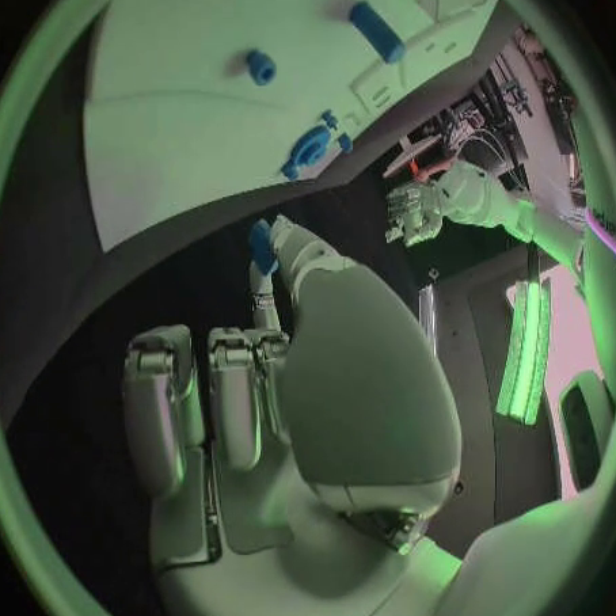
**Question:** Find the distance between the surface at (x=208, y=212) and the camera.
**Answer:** around 20.3 centimetres

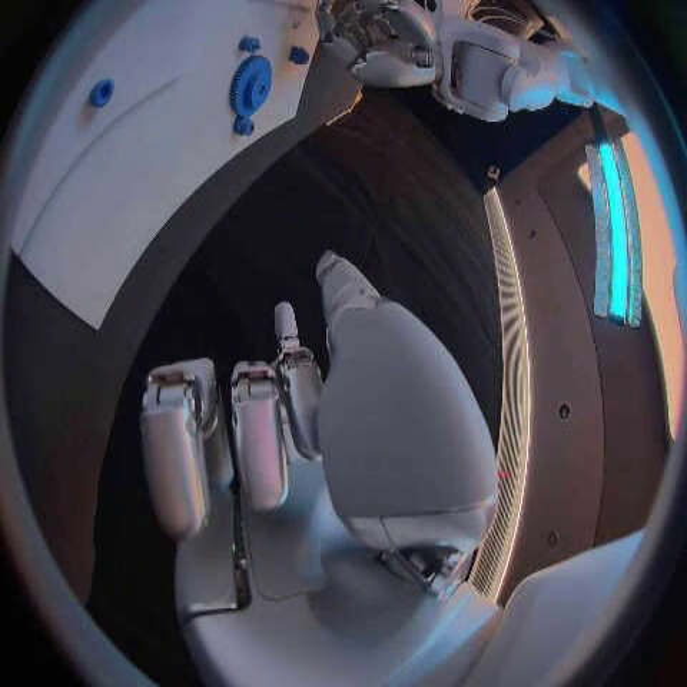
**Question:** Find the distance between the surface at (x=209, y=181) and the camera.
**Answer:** around 17.8 centimetres

